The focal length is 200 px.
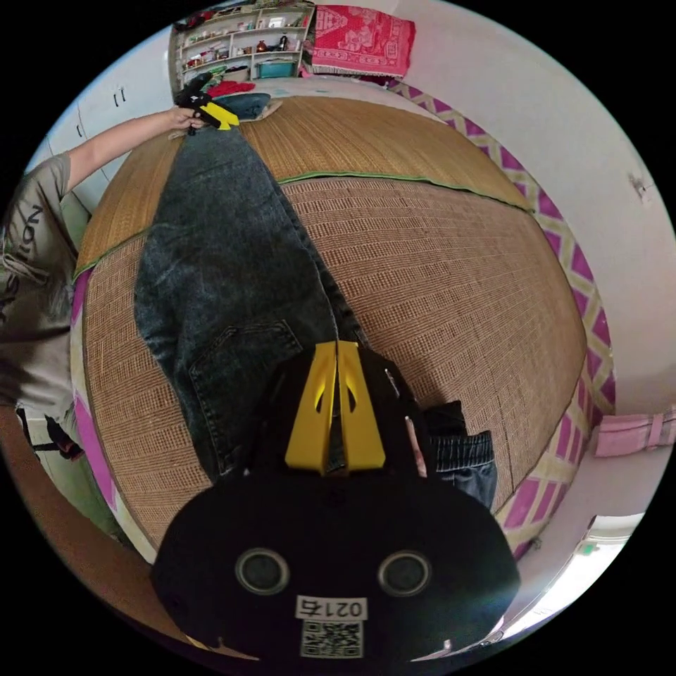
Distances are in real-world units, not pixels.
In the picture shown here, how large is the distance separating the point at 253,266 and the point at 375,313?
1.017 feet

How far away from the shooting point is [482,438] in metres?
0.307

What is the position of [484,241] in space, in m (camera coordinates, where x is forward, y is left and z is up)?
(0.651, -0.616, 0.450)

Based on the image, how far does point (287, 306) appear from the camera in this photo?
1.361ft

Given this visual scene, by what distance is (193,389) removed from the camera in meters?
0.328

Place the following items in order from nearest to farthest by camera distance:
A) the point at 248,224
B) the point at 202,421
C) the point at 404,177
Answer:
the point at 202,421, the point at 248,224, the point at 404,177

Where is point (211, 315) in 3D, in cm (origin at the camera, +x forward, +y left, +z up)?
(37.2, 26.9, 6.8)

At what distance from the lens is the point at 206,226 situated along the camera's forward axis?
41.4 cm

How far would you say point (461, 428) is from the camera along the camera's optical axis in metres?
0.335

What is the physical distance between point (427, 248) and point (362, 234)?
0.219m

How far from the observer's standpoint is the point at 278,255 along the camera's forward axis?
1.439ft

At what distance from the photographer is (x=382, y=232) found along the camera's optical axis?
533 mm

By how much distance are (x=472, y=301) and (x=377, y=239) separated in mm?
359

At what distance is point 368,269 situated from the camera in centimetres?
49.7

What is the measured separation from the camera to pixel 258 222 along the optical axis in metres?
0.444

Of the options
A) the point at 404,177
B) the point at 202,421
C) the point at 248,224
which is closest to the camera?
the point at 202,421

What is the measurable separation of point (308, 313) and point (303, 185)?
0.453 m

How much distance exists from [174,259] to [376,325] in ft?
1.777

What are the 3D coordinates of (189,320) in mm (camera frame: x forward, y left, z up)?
(359, 319, 59)

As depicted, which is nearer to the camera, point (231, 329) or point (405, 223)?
point (231, 329)

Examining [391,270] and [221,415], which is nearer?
[221,415]

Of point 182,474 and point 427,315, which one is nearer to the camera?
point 182,474

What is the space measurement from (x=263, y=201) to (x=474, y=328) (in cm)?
72.0
